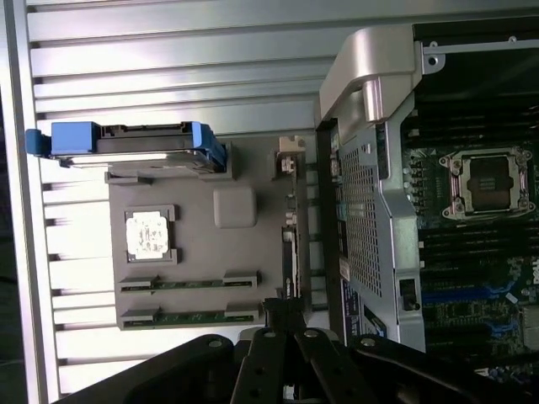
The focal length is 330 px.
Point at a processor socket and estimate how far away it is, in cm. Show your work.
Pixel: (489, 177)
Endpoints: (450, 186), (527, 181)
Size in the image = √((527 − 450)² + (186 − 181)²) = 77 px
Actual size ≈ 8.4 cm
Distance from the camera = focal length × actual size / size in the image = 330 × 8.4 / 77 = 36.0 cm
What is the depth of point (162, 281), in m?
0.362
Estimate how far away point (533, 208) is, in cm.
35.4
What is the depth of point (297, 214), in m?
0.287
